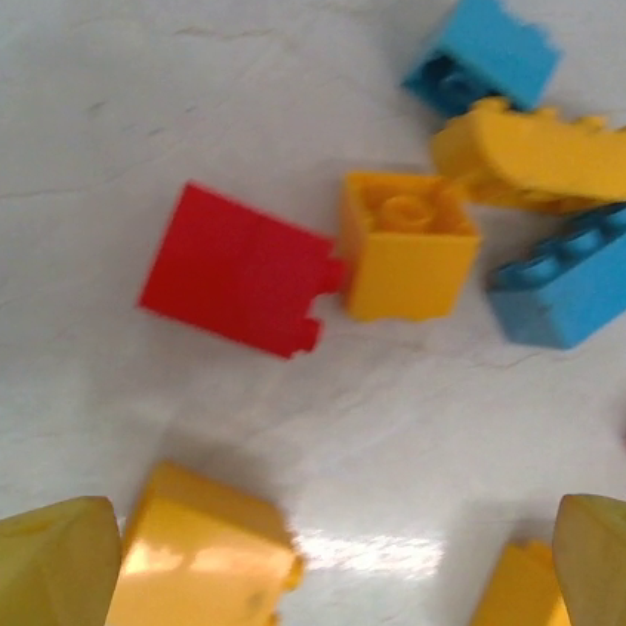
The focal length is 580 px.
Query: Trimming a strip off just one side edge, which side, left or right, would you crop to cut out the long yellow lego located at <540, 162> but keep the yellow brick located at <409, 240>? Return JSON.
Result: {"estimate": "right"}
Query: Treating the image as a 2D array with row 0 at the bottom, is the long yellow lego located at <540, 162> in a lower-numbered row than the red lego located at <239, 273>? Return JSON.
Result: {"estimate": "no"}
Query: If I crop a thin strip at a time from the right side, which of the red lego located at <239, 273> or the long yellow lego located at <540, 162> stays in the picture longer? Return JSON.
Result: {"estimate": "the red lego"}
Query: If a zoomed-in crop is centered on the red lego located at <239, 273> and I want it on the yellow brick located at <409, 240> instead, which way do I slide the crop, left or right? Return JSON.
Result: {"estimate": "right"}
